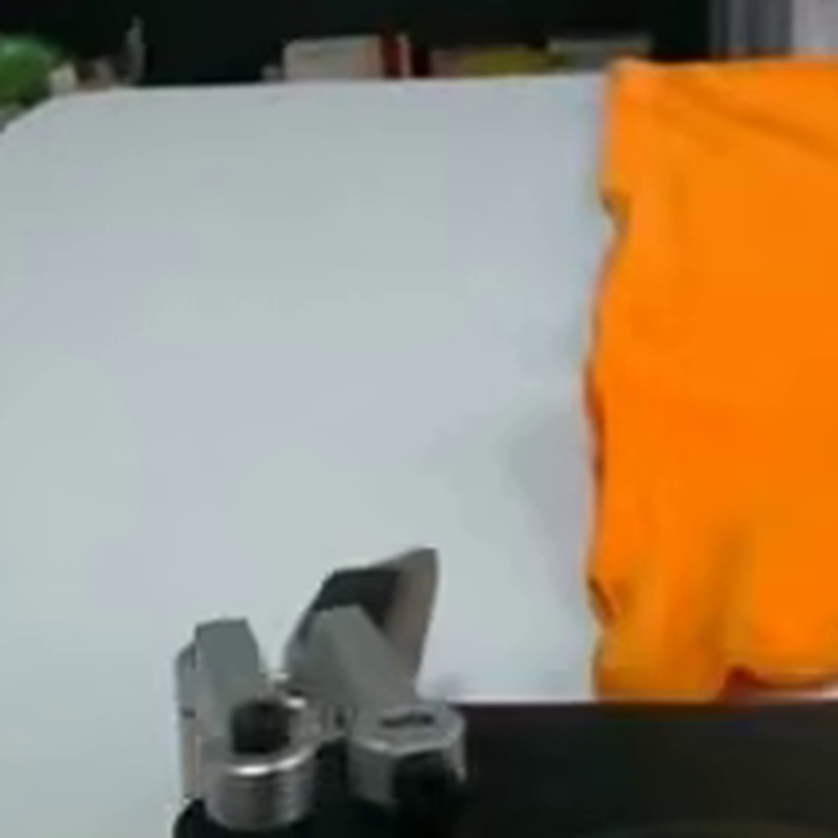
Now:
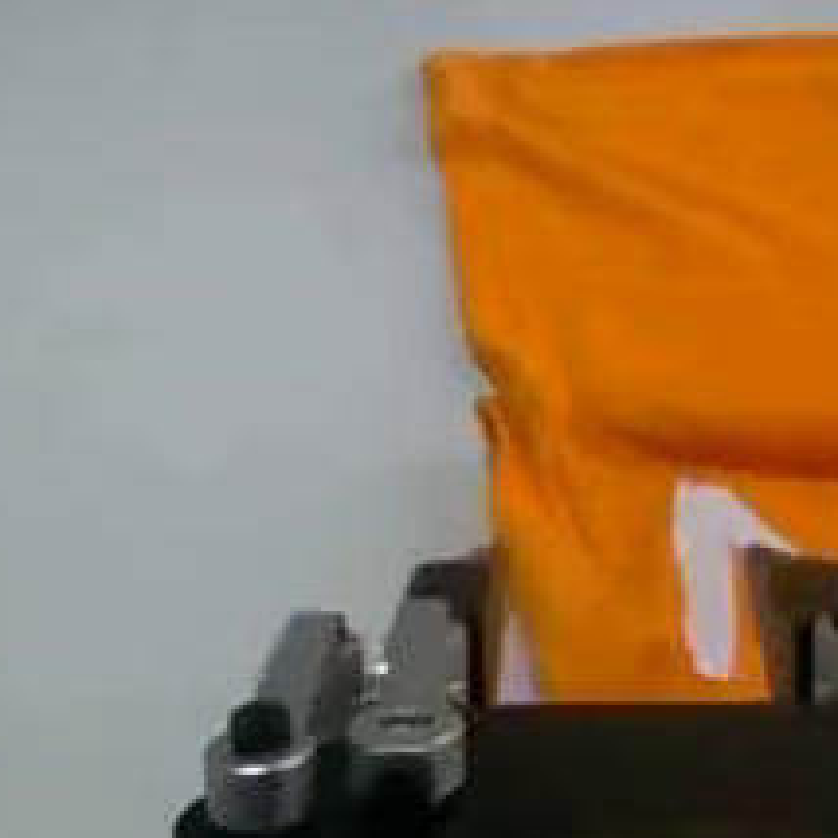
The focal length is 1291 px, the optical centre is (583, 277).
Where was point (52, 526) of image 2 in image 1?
[113, 710]
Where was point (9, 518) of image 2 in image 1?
[64, 693]
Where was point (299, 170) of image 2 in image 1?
[501, 319]
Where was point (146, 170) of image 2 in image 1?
[331, 309]
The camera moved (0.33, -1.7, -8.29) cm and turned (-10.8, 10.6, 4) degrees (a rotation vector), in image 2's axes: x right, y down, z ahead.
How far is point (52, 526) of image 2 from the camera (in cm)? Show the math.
Same point in image 1: (113, 710)
Lens distortion: small
Without the rotation = (113, 710) rotated by (10.8, -10.6, -4) degrees = (-124, 518)
Disparity in x = -124 - 52 = -176 px
Pixels from centre = -124 - 583 = -707 px
Depth = (focal length * move right - pixels from centre * move ahead) / disparity = (1291 * 0.33 - (-707) * (-8.29)) / (-176) = (426.03 - 5861.03) / (-176) = -5435 / (-176) = 30.9 cm
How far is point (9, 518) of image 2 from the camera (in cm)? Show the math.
Same point in image 1: (64, 693)
Lens distortion: small
Without the rotation = (64, 693) rotated by (10.8, -10.6, -4) degrees = (-182, 507)
Disparity in x = -182 - 9 = -191 px
Pixels from centre = -182 - 583 = -765 px
Depth = (focal length * move right - pixels from centre * move ahead) / disparity = (1291 * 0.33 - (-765) * (-8.29)) / (-191) = (426.03 - 6341.85) / (-191) = -5915.82 / (-191) = 31.0 cm
